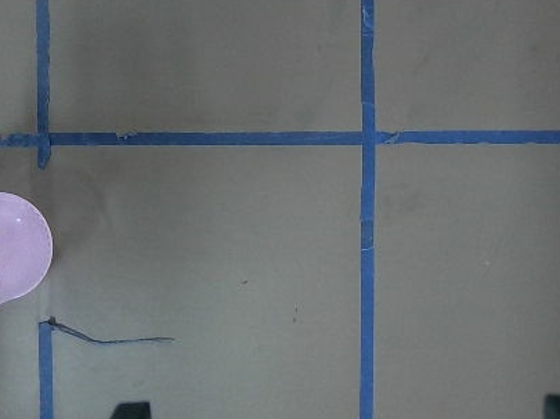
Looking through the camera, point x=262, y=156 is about 19.2 in away.
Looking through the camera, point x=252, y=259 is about 19.5 in away.
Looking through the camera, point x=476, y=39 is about 18.7 in away.
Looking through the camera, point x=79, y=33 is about 19.0 in away.
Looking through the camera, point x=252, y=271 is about 19.5 in away.
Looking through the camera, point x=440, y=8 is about 18.6 in away.
